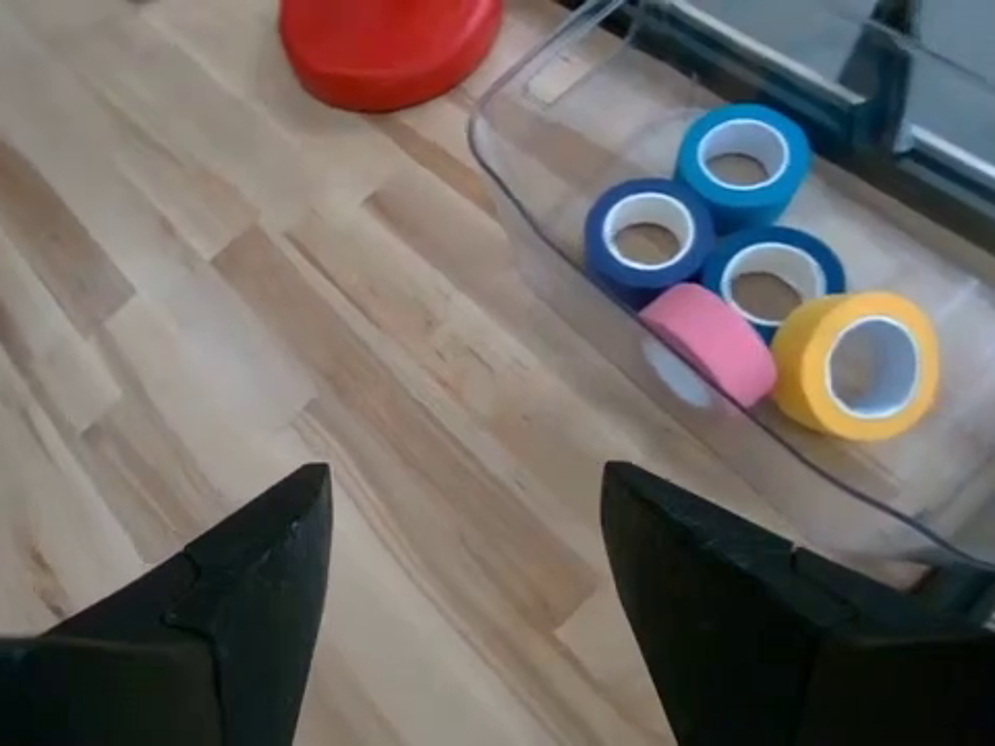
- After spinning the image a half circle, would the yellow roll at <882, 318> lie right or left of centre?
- Left
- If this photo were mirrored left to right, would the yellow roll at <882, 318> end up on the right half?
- No
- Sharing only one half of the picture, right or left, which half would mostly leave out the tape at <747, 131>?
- Left
